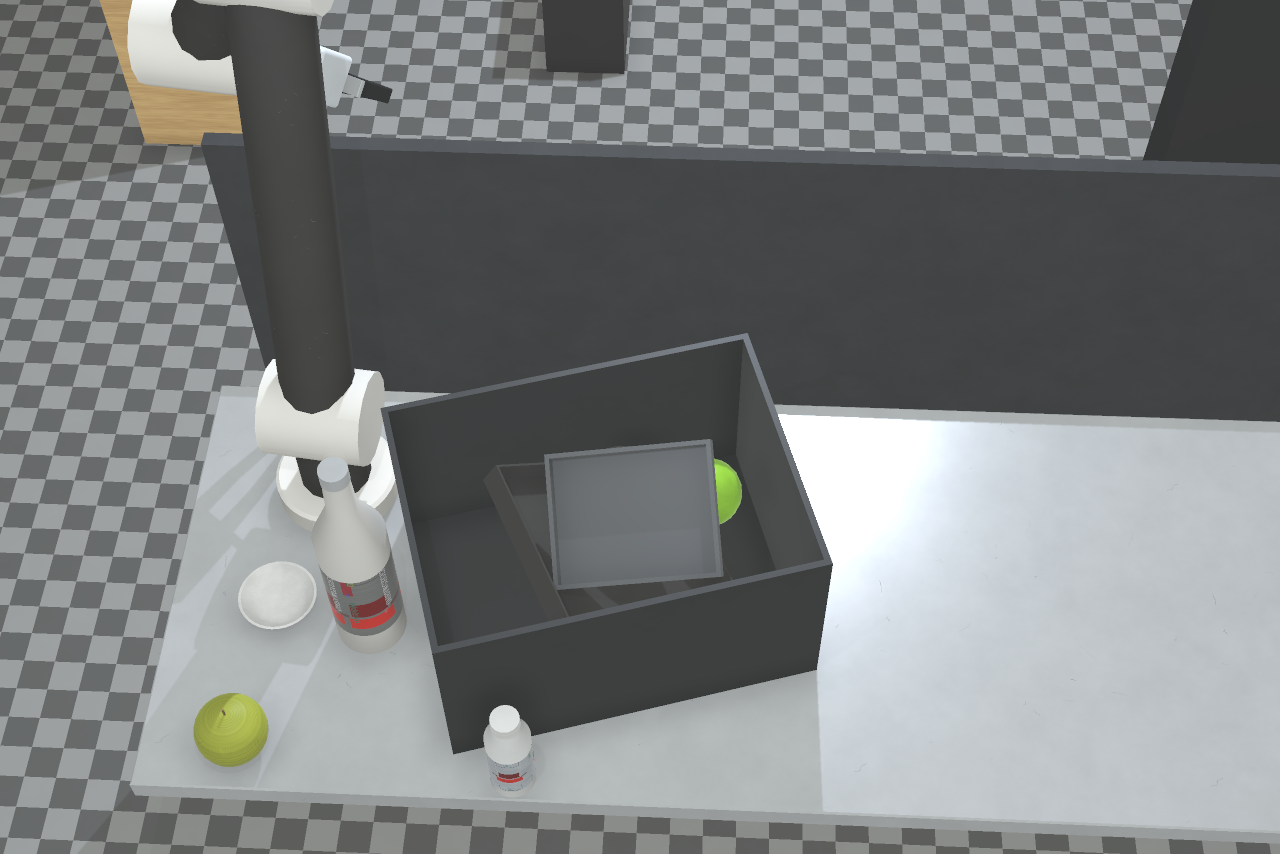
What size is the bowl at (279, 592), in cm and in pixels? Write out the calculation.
Real size ≈ 8.4 cm
Endpoints: (250, 622), (304, 568)
Size in pixels = √((304 − 250)² + (622 − 568)²) = 76 px
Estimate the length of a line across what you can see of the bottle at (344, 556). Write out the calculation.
Real size ≈ 7.3 cm
Endpoints: (318, 563), (389, 546)
Size in pixels = √((389 − 318)² + (563 − 546)²) = 73 px
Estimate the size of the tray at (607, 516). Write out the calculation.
Real size ≈ 17.4 cm
Endpoints: (549, 521), (717, 507)
Size in pixels = √((717 − 549)² + (521 − 507)²) = 169 px
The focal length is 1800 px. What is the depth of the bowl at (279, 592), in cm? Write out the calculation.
Distance = focal length × real size / size in pixels = 1800 × 8.4 / 76 = 198.9 cm
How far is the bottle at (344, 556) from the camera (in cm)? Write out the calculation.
Distance = focal length × real size / size in pixels = 1800 × 7.3 / 73 = 180.0 cm
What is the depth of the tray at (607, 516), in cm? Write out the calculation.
Distance = focal length × real size / size in pixels = 1800 × 17.4 / 169 = 185.3 cm
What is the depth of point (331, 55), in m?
1.901
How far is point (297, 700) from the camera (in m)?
1.928
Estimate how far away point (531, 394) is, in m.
1.916
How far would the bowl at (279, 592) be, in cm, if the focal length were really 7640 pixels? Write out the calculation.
Distance = focal length × real size / size in pixels = 7640 × 8.4 / 76 = 844.4 cm
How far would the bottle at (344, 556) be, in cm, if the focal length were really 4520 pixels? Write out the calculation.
Distance = focal length × real size / size in pixels = 4520 × 7.3 / 73 = 452.0 cm
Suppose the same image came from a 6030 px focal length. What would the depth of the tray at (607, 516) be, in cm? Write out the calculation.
Distance = focal length × real size / size in pixels = 6030 × 17.4 / 169 = 620.8 cm
